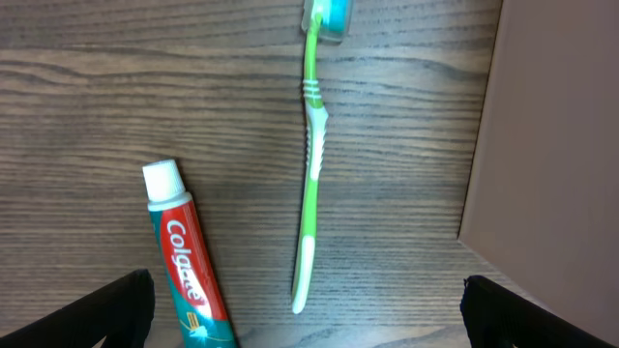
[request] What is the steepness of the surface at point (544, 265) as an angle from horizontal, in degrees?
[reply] 89 degrees
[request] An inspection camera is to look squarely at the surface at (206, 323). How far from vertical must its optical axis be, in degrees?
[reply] 13 degrees
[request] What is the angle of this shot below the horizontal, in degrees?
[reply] 80 degrees
